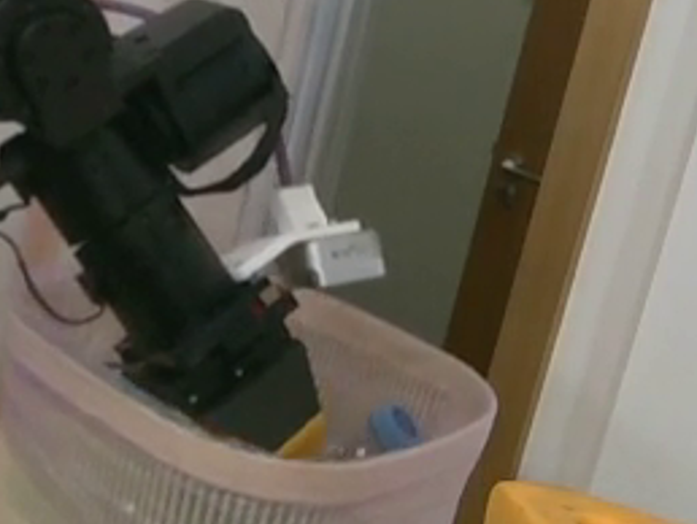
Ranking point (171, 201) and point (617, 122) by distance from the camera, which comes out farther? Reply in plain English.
As for point (171, 201) and point (617, 122), the farther away is point (617, 122).

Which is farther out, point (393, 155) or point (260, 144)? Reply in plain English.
Comparing how far point (393, 155) and point (260, 144) are from the camera, the farther is point (393, 155).

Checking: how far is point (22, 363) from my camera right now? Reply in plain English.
The depth at point (22, 363) is 0.539m.

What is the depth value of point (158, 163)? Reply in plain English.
The picture puts point (158, 163) at a depth of 0.470m.

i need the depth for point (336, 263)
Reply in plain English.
Point (336, 263) sits 0.512m from the camera.

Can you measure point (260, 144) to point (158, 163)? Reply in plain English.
In the real scene, point (260, 144) and point (158, 163) are separated by 0.068m, point to point.

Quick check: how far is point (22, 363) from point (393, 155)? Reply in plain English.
Going straight from point (22, 363) to point (393, 155) covers 2.301m.

